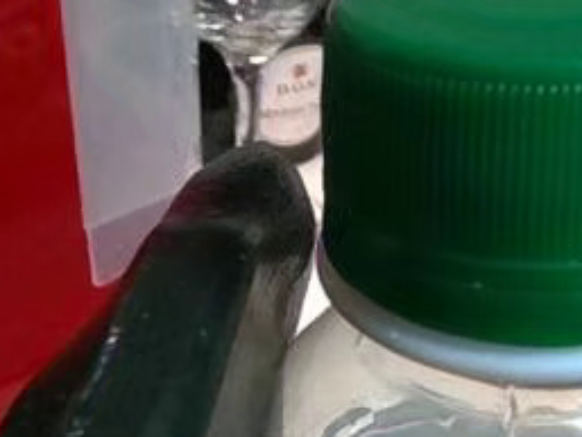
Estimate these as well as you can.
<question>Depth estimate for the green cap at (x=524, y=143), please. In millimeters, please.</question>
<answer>58 mm</answer>
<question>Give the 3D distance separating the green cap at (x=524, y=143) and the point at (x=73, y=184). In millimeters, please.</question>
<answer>202 mm</answer>
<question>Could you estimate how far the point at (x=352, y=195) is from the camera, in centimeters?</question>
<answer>7.0 cm</answer>
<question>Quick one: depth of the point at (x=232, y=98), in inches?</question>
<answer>15.5 in</answer>
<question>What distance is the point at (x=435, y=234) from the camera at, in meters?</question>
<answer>0.064 m</answer>
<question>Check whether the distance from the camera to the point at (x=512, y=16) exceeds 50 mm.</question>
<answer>Yes</answer>
